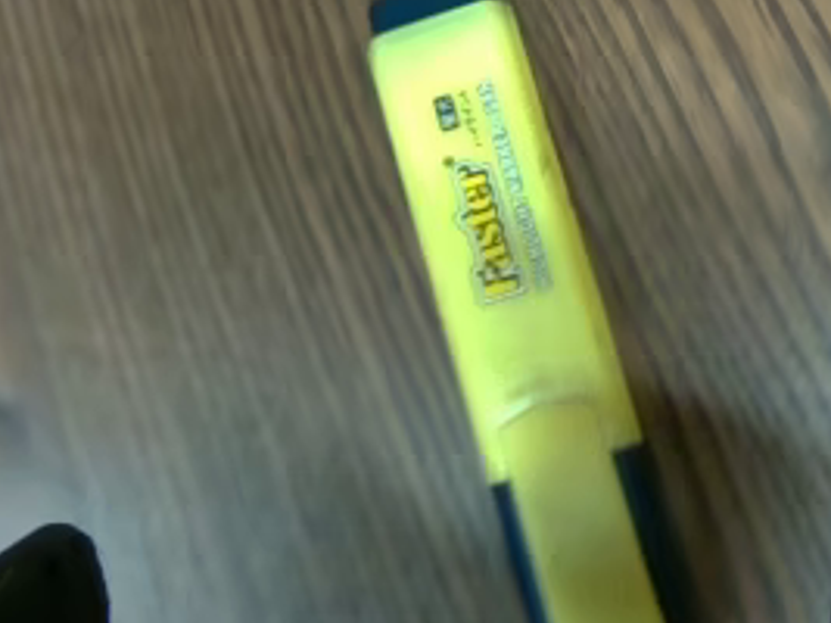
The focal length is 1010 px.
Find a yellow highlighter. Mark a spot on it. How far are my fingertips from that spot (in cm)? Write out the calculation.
Where the fingertips would meet: at (474, 585), depth ~ 9.5 cm
Yellow highlighter: at (599, 571), depth ~ 14.3 cm
Ahead = object depth - fingertip depth = 14.3 - 9.5 = 4.8 cm
Right of the fingertips ~ 1.8 cm
Down from the fingertips ~ 1.6 cm
Total distance = sqrt(ahead**2 + right**2 + down**2) = sqrt(4.8**2 + 1.8**2 + 1.6**2) = 5.4 cm
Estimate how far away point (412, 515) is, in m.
0.17
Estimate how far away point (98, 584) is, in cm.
9.5
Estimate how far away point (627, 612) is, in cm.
14.2
